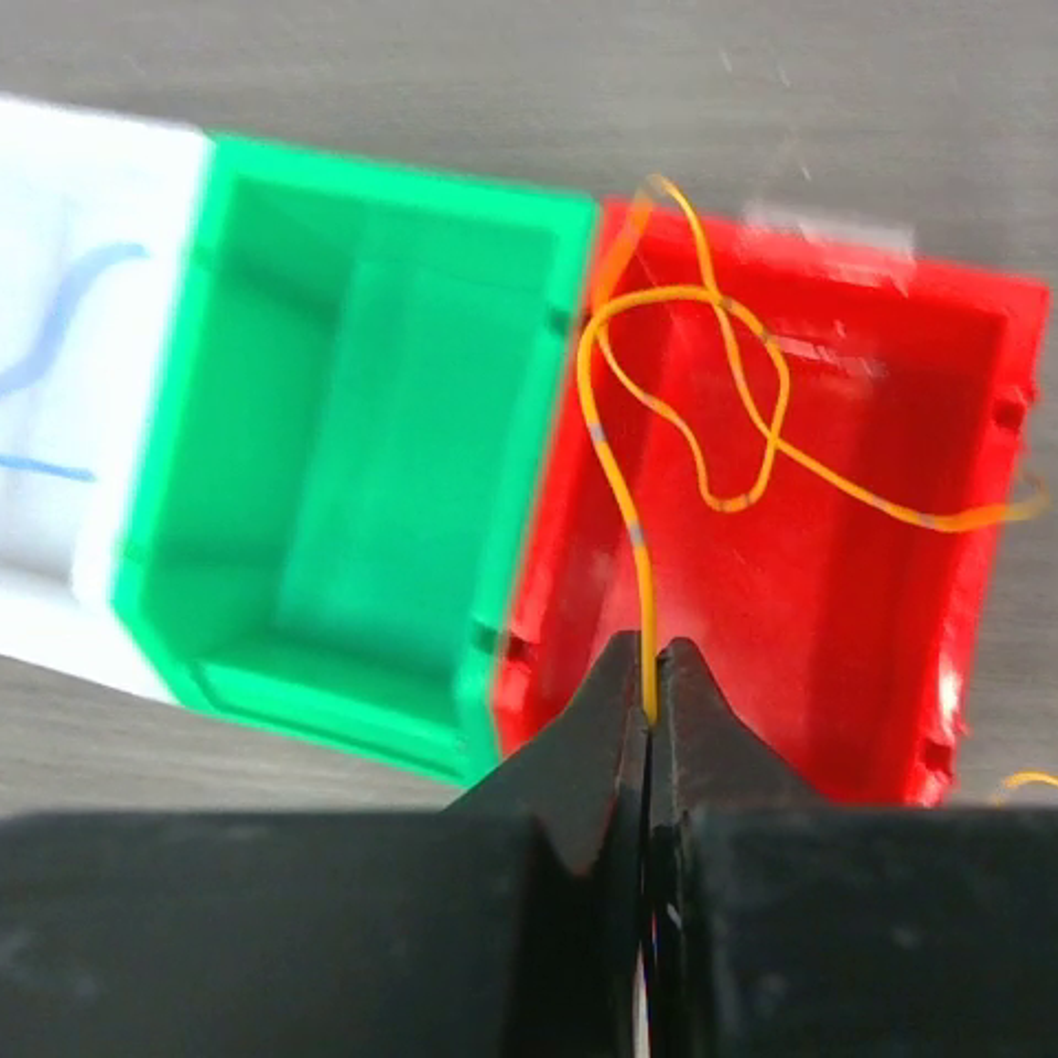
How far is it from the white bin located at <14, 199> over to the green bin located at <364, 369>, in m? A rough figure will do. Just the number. 0.14
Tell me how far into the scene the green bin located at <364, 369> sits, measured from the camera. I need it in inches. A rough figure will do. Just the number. 14
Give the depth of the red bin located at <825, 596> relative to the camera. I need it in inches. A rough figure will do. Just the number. 13
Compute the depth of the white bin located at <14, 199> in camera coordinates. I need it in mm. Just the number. 341
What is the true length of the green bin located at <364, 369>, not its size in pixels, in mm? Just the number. 181
